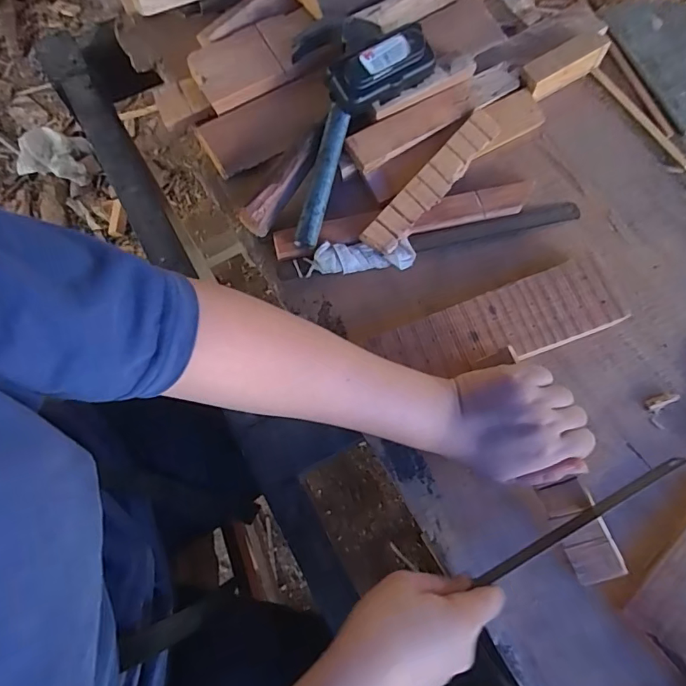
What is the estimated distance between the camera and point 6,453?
0.197 metres

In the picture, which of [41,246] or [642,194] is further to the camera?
[642,194]

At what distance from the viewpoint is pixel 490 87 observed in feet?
1.682

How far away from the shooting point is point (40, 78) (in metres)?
1.524

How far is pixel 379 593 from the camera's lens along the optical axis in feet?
1.040

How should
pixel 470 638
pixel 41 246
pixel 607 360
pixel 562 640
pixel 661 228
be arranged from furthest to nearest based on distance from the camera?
pixel 661 228
pixel 607 360
pixel 562 640
pixel 470 638
pixel 41 246

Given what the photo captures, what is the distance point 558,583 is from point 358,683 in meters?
0.183

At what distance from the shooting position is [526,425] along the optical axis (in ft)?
1.146

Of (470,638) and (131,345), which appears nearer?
(131,345)

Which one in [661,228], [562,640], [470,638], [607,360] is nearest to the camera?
[470,638]

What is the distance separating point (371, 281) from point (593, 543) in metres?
0.284

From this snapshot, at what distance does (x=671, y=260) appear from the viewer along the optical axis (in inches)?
18.53

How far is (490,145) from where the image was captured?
0.509 m

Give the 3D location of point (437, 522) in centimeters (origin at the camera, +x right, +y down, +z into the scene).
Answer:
(7.8, 14.6, 39.4)

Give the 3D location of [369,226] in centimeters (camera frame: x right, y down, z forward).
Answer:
(2.5, -11.0, 45.5)

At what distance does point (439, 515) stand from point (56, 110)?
1.716 m

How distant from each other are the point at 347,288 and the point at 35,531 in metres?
0.319

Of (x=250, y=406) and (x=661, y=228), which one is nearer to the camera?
(x=250, y=406)

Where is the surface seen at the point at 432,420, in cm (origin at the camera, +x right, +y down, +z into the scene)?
(6.7, 5.8, 35.9)

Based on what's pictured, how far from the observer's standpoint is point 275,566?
1018 mm

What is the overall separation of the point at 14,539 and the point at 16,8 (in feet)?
7.073

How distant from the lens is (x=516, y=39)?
0.540m

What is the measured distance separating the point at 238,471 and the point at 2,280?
13.17 inches
